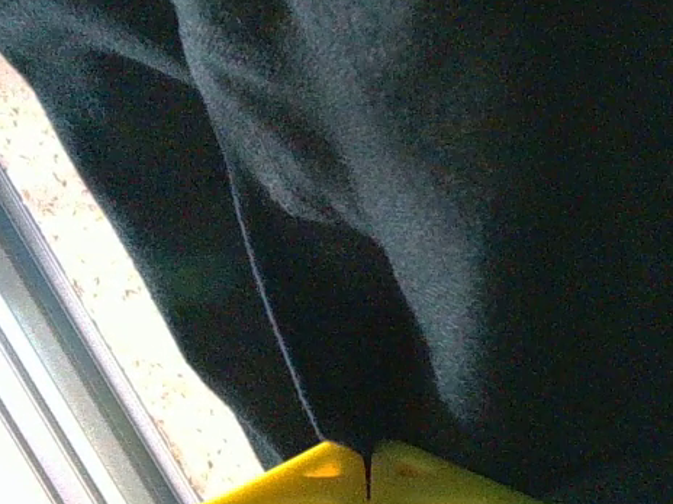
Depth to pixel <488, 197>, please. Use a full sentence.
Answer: In this image, the depth of pixel <488, 197> is roughly 4 inches.
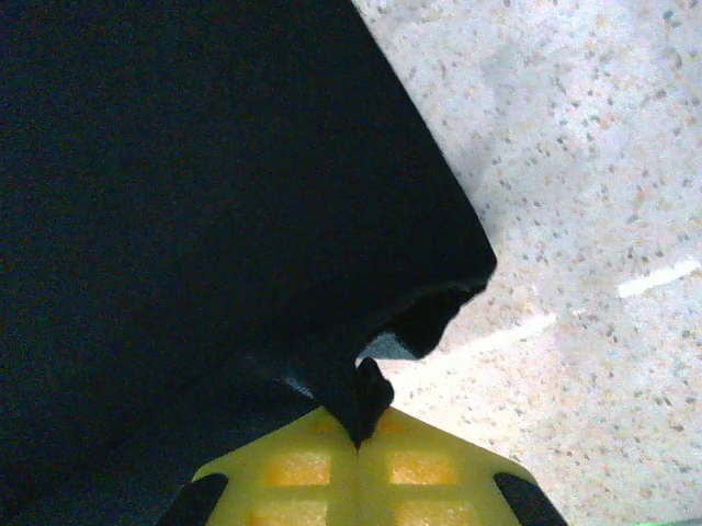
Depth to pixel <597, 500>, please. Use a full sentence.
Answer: In this image, the depth of pixel <597, 500> is roughly 9 inches.
